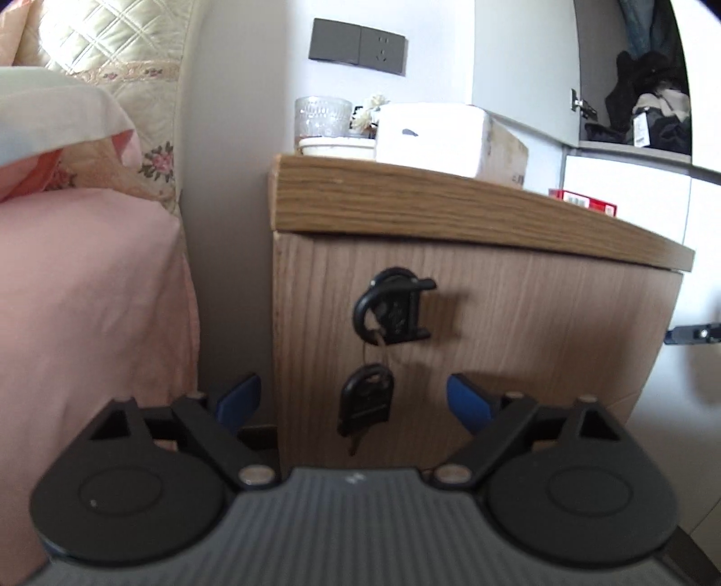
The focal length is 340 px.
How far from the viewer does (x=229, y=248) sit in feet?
1.721

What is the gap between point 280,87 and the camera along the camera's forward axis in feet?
1.488

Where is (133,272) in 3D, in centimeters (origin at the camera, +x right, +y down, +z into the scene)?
(-15.0, -1.8, 18.6)

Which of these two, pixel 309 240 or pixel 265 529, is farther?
pixel 309 240

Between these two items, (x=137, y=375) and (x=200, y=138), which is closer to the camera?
(x=137, y=375)

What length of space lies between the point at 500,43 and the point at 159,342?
774 mm

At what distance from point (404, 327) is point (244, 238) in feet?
1.544

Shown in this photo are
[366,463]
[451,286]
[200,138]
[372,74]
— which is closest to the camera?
[451,286]

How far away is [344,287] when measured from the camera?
0.419 ft

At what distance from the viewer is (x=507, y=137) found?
0.225 m

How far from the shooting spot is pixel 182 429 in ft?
0.244

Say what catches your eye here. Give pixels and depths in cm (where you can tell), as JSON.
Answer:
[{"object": "white dish", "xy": [336, 147], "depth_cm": 27.7}, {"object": "red box", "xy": [581, 201]}, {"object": "white tissue pack", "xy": [433, 135], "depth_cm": 21.2}, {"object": "glass", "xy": [322, 117]}, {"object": "pink bed", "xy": [90, 289], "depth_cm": 13.1}, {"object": "black lock handle", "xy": [397, 311], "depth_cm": 11.7}]

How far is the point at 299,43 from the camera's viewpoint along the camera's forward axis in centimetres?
43.1

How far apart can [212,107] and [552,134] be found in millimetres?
712

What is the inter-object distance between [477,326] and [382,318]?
6.3 centimetres

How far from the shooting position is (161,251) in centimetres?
24.5

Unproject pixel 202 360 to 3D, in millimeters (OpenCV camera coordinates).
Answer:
(-294, 117, 576)

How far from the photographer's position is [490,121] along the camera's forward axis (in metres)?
0.195
